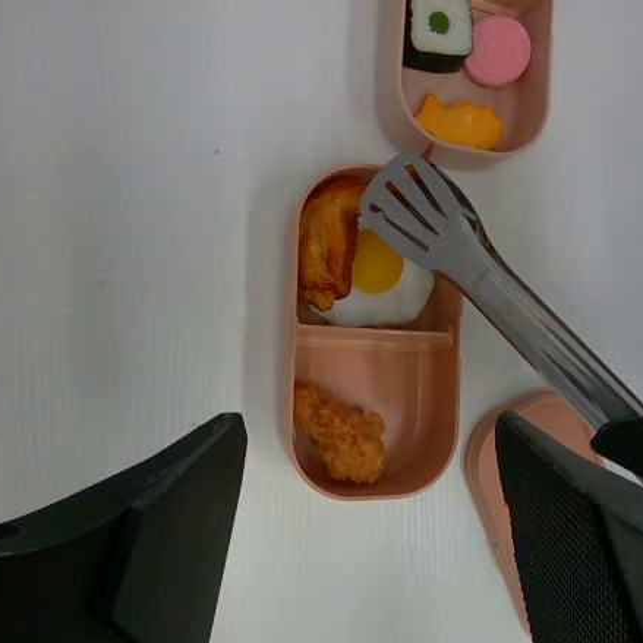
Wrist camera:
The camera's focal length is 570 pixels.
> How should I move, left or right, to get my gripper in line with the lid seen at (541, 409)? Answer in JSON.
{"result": "right"}
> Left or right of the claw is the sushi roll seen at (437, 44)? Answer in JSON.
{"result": "right"}
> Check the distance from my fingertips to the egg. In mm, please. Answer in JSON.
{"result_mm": 217}
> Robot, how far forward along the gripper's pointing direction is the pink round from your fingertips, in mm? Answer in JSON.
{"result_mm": 298}
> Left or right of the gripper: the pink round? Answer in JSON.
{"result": "right"}
